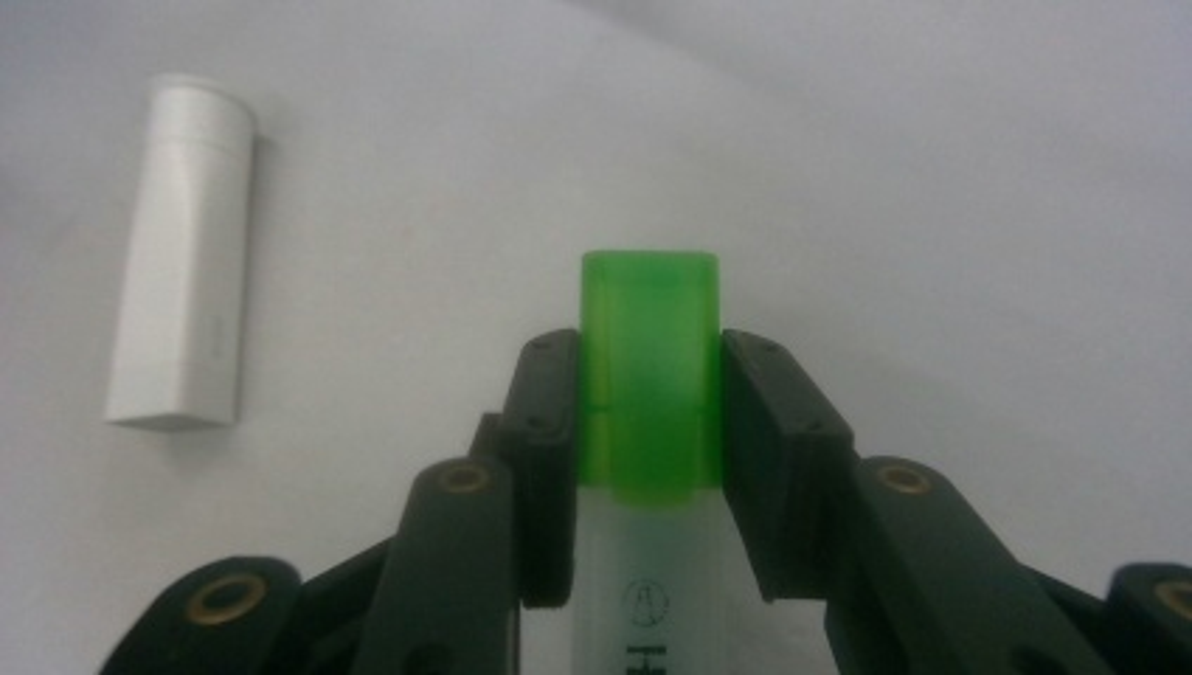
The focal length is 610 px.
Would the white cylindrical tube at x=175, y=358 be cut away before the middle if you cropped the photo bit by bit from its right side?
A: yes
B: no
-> B
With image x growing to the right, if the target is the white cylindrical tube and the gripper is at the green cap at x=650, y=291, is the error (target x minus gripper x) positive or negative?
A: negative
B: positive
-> A
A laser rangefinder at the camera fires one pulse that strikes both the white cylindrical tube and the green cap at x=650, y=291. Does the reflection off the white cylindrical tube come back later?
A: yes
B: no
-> A
